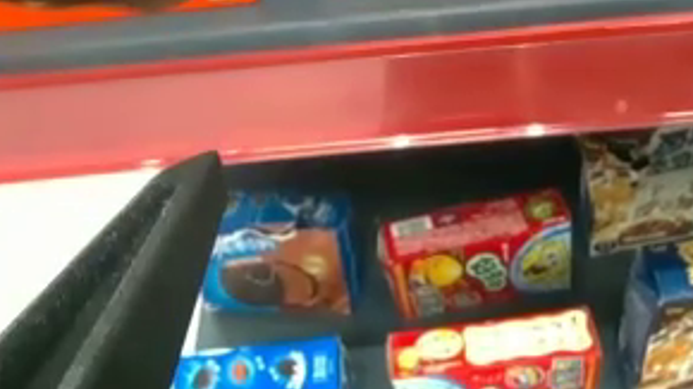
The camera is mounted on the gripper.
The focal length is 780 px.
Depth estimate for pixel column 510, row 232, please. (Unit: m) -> 0.583 m
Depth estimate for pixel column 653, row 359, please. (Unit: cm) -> 52.0 cm
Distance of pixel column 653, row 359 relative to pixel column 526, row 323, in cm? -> 9.2 cm
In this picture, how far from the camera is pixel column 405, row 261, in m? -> 0.603 m
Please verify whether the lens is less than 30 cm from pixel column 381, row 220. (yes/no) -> No
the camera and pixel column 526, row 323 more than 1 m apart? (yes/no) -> No
